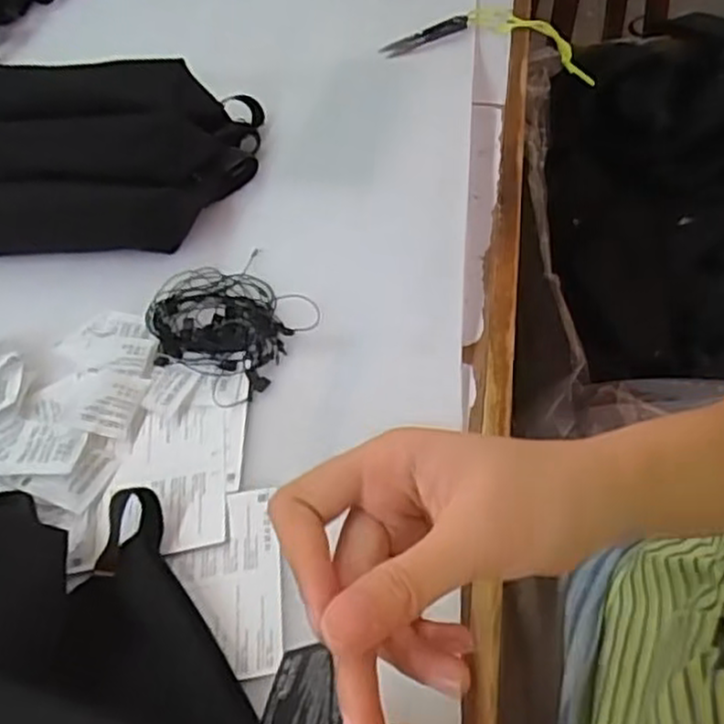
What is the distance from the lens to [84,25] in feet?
2.397

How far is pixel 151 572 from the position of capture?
413 mm

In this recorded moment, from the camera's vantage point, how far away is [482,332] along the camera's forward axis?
0.509 meters

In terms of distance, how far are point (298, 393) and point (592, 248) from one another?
52.8 cm

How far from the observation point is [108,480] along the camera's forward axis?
0.464m

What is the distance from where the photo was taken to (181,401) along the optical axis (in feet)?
1.586

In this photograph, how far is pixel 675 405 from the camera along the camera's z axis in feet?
2.086

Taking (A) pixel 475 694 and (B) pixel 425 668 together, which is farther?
(A) pixel 475 694

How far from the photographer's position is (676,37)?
3.026ft

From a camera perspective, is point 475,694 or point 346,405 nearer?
point 475,694

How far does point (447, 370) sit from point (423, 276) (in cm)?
8.5

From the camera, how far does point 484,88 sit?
64.4 centimetres

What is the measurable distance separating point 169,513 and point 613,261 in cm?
62.7

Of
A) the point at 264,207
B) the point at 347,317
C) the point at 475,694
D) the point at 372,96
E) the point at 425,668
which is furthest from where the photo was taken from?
the point at 372,96

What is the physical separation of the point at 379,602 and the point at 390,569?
11 millimetres

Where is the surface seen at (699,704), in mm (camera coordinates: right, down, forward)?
(148, 148, 324)

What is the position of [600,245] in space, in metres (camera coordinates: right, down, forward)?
(0.296, -0.145, 0.872)

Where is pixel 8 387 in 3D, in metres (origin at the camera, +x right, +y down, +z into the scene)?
(-0.215, 0.012, 0.485)

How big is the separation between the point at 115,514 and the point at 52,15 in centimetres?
55.1

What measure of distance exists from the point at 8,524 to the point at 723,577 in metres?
0.359

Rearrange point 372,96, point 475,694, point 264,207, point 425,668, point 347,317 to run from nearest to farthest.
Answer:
point 425,668 → point 475,694 → point 347,317 → point 264,207 → point 372,96

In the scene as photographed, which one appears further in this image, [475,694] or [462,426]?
[462,426]

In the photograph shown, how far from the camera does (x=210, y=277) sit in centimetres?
54.0
